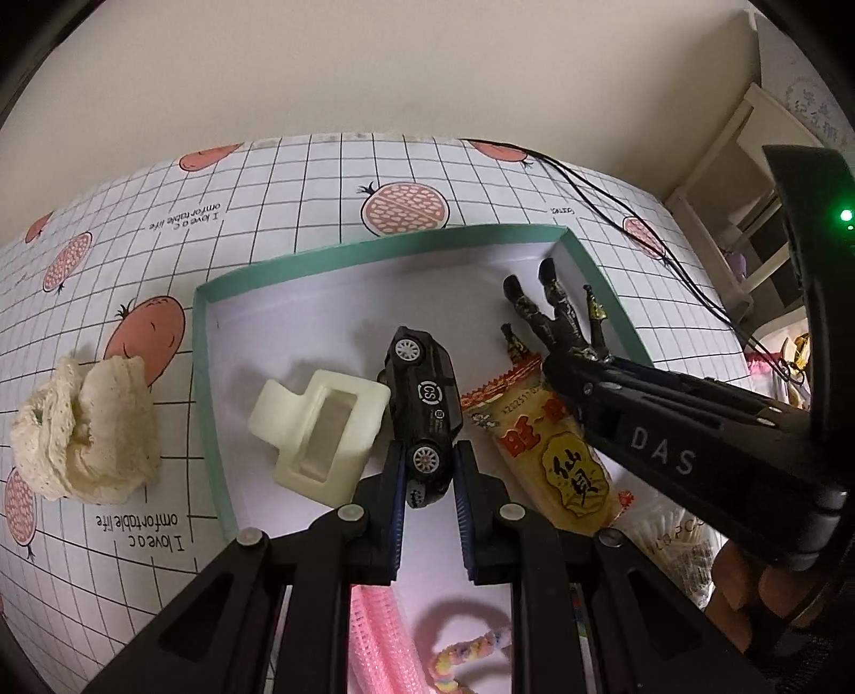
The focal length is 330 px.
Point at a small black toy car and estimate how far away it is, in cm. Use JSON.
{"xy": [426, 413], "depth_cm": 12.1}
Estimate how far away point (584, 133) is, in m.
0.31
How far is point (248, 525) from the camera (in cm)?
11.6
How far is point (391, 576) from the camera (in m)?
0.06
